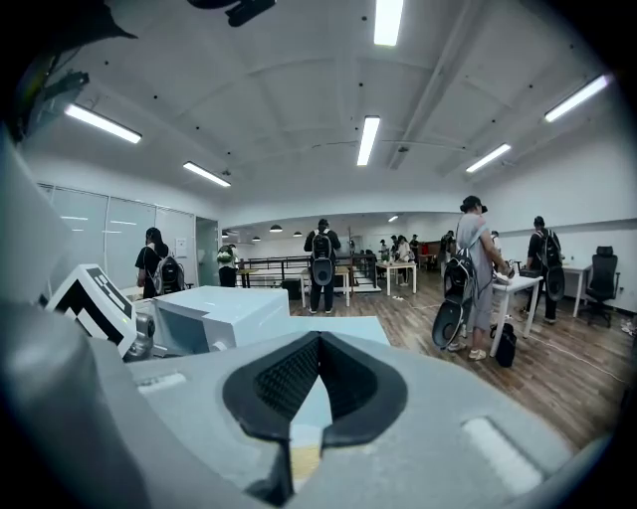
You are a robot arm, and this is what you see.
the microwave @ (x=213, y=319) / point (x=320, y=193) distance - 4.15 m
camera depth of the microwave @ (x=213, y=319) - 0.27 m
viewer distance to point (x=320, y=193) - 3.96 m
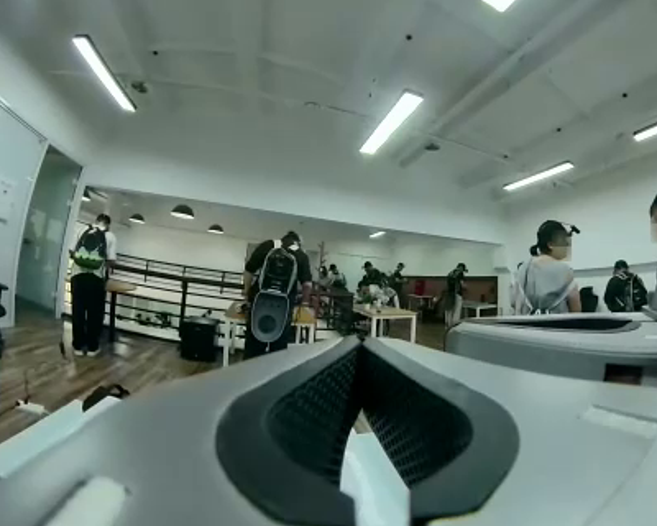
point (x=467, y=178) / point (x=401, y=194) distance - 1.46 m
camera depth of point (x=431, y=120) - 2.95 m
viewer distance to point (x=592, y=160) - 2.47 m
